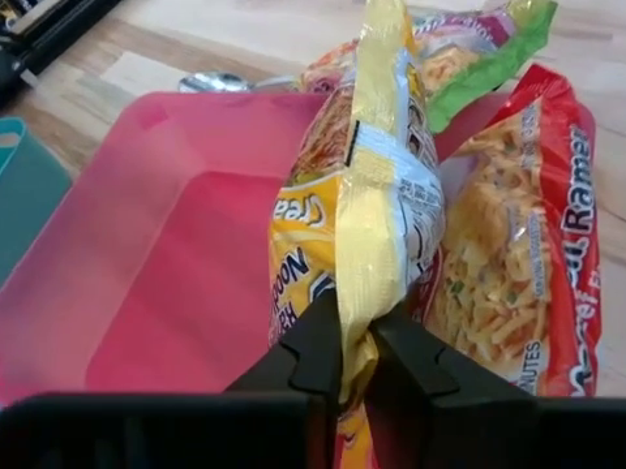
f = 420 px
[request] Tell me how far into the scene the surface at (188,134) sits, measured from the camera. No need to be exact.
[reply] 289 mm
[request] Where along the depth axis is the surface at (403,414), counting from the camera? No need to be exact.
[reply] 68 mm
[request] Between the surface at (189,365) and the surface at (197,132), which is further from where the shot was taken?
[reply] The surface at (197,132)
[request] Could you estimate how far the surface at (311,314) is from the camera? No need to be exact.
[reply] 87 mm
